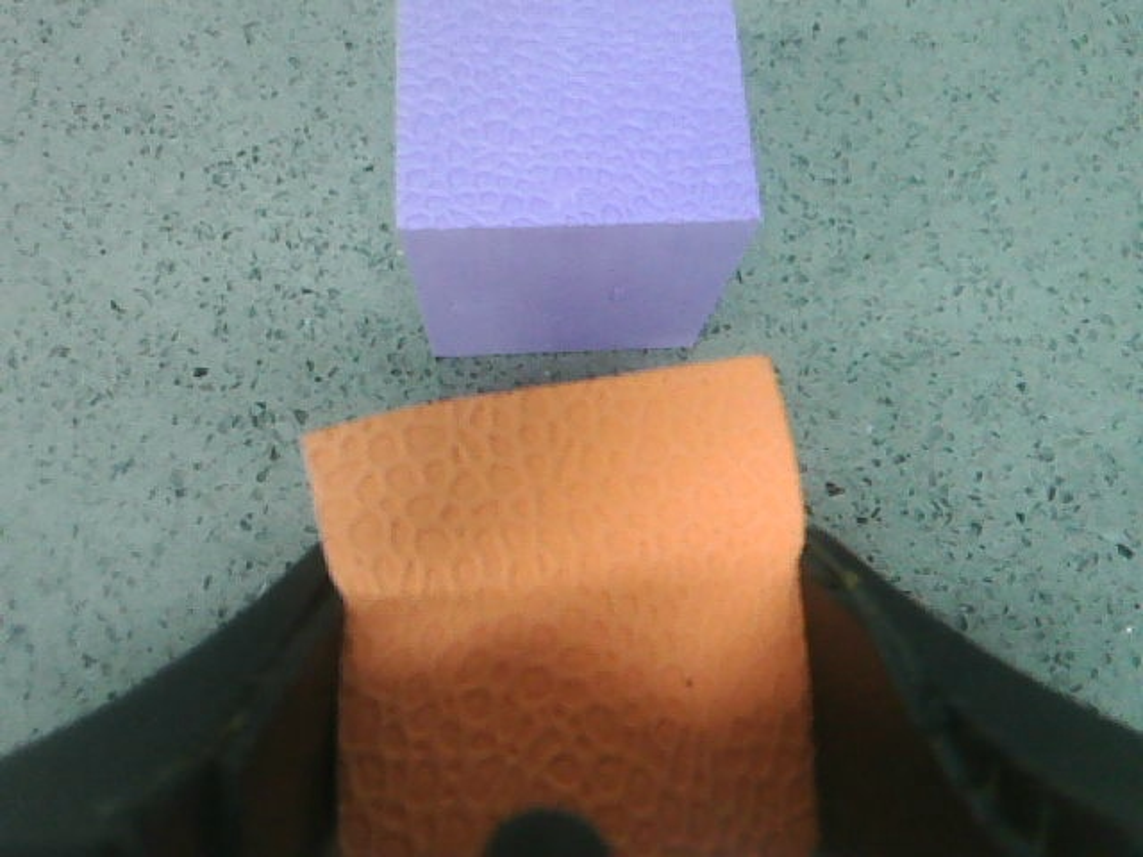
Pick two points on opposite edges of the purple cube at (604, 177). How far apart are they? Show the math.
Actual size ≈ 5.9 cm
Edge pixels: (397, 177), (754, 177)
Size in the image = 754 - 397 = 357 px
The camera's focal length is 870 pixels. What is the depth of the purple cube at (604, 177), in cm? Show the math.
Depth = focal length · actual size / size in the image = 870 · 5.9 / 357 = 14.4 cm
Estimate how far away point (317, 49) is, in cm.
22.1
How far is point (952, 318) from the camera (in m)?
0.21
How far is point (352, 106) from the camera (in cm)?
21.6
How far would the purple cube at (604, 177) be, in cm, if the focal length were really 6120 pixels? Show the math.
Depth = focal length · actual size / size in the image = 6120 · 5.9 / 357 = 101.1 cm
